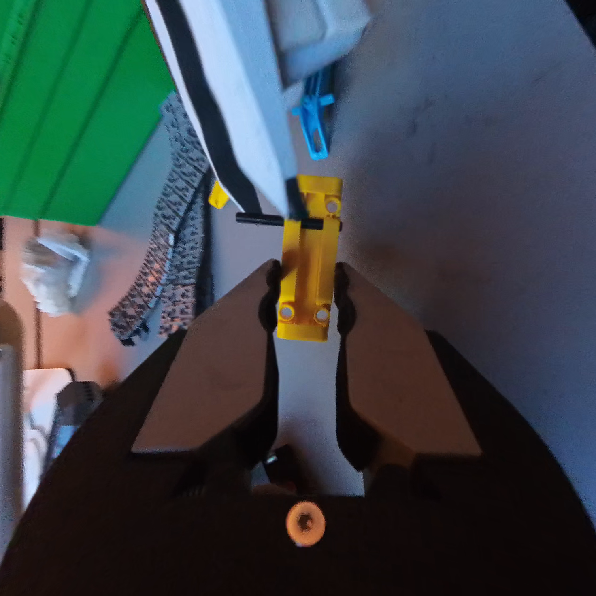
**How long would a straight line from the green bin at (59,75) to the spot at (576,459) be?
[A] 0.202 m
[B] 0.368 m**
[B] 0.368 m

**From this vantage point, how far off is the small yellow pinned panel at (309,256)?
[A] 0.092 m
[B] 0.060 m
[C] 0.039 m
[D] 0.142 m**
[D] 0.142 m

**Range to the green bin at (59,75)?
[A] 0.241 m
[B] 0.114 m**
[A] 0.241 m

